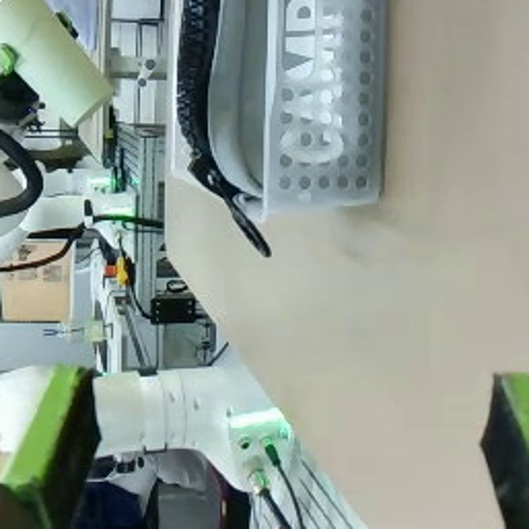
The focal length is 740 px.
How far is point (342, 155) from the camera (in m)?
0.427
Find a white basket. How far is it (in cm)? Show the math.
Location: (307, 110)
Endpoints: (220, 32), (382, 35)
Size in pixels = sqrt((382 - 220)**2 + (35 - 32)**2) = 162 px
Actual size ~ 9.6 cm
Distance from the camera = focal length * actual size / size in pixels = 740 * 9.6 / 162 = 43.9 cm
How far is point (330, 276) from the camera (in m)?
0.509
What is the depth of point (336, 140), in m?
0.427
